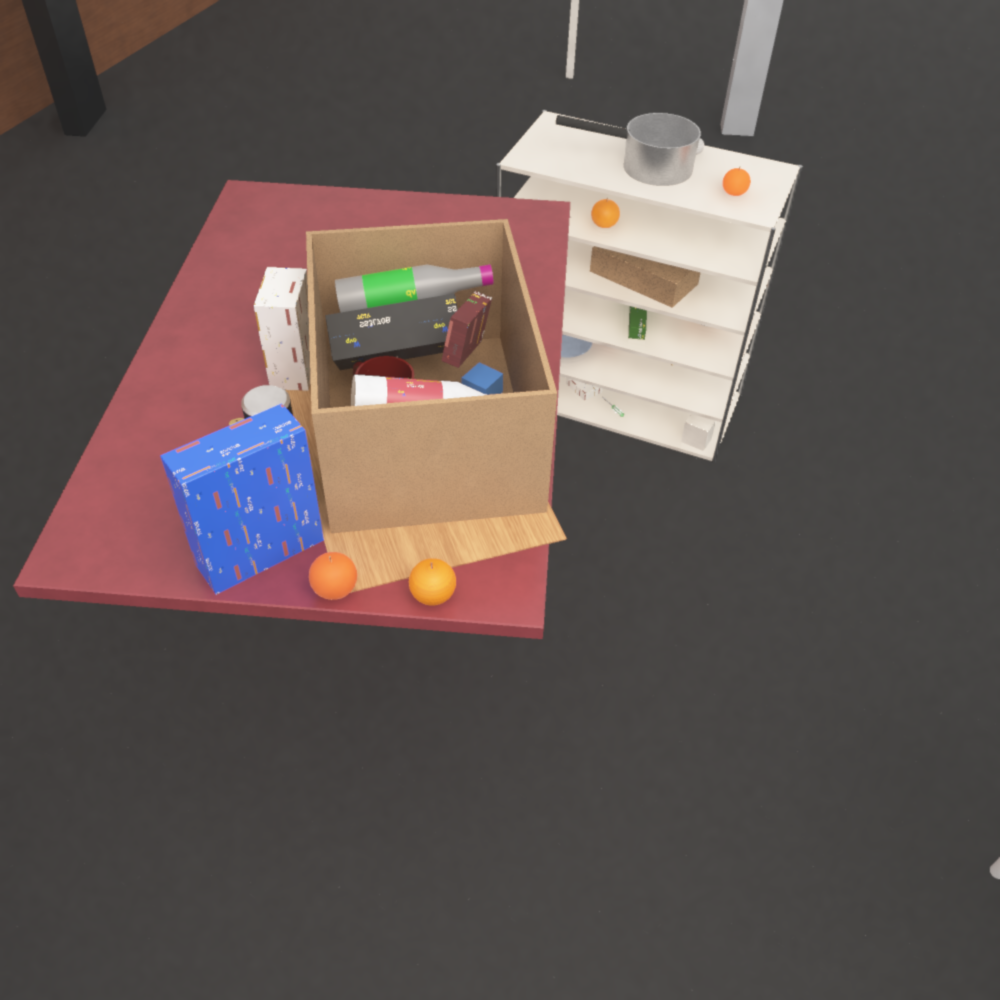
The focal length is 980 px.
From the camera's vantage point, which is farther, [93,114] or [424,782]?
[93,114]

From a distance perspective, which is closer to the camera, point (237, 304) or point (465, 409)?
point (465, 409)

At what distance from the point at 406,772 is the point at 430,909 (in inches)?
11.40

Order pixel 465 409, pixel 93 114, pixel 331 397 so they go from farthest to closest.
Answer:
pixel 93 114 > pixel 331 397 > pixel 465 409

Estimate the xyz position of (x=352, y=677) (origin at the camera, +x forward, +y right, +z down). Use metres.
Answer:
(2.220, -0.333, 0.401)

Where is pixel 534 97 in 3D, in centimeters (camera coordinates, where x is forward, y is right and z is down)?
(418.5, 14.7, -171.4)

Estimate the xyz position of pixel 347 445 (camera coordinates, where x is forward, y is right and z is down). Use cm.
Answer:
(122.5, -19.0, -6.8)

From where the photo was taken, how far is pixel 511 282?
1.449 metres

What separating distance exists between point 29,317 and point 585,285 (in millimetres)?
1791

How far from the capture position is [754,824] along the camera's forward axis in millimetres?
2004

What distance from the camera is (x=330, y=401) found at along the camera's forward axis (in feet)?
4.981

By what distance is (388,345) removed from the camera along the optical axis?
142.2cm

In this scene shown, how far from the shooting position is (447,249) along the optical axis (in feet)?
4.905

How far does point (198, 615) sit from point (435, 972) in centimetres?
99.2

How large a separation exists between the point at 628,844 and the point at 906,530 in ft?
3.824

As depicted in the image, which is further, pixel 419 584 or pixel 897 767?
pixel 897 767

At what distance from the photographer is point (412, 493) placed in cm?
130.6

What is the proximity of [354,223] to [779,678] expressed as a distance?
1359mm

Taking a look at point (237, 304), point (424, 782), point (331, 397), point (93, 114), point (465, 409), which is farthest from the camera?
point (93, 114)

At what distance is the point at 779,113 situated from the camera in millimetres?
4134

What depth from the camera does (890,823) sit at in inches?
79.22

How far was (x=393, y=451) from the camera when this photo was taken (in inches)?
49.00

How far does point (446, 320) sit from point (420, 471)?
0.882 ft
